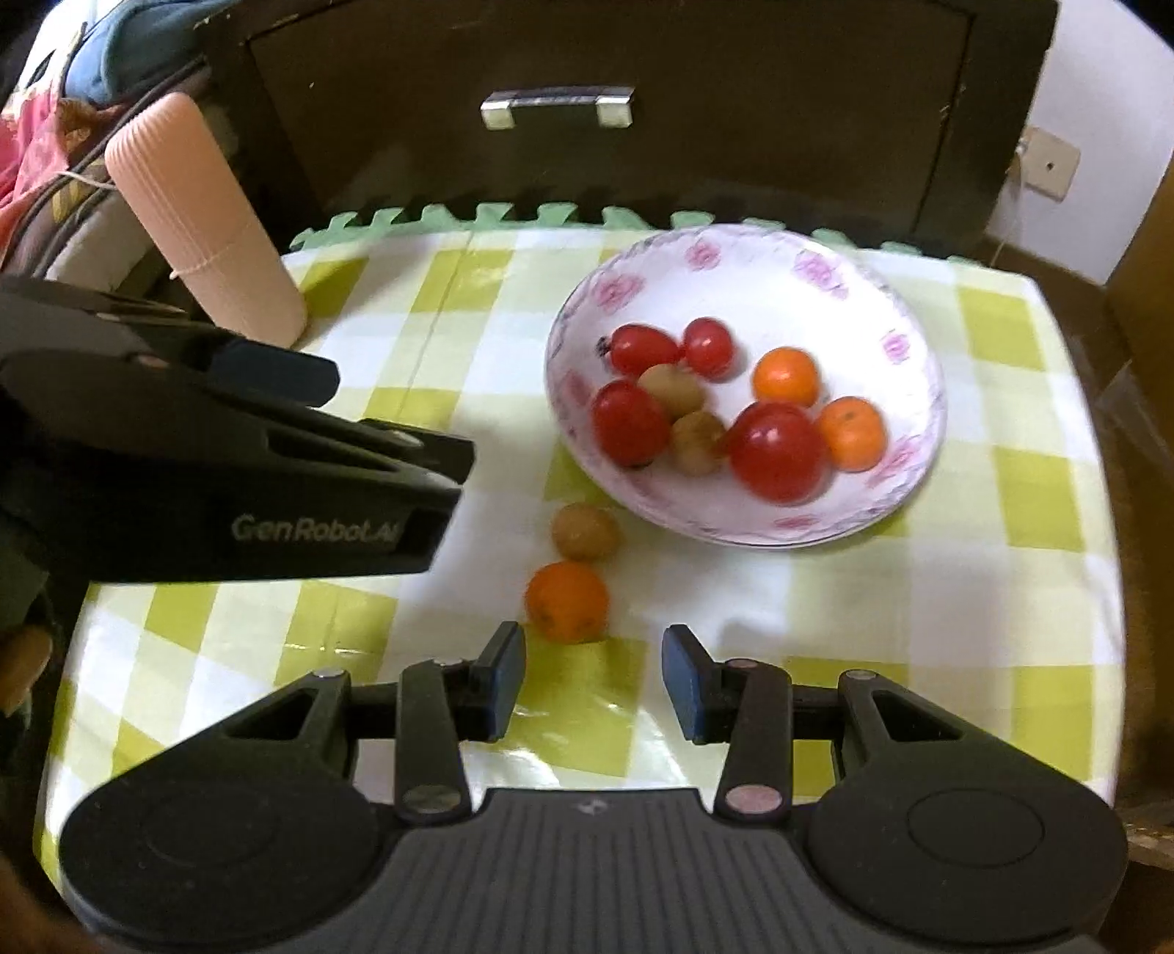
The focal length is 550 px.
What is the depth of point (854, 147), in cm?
24.1
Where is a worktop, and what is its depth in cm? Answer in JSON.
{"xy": [1028, 368], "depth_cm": 24.0}
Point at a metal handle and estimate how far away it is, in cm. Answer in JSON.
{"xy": [560, 97], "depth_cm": 25.2}
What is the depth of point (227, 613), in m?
0.241
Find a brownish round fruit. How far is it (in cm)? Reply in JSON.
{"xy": [585, 530], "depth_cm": 22.2}
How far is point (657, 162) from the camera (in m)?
0.294
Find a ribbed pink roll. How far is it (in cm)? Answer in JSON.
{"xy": [202, 221], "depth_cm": 20.6}
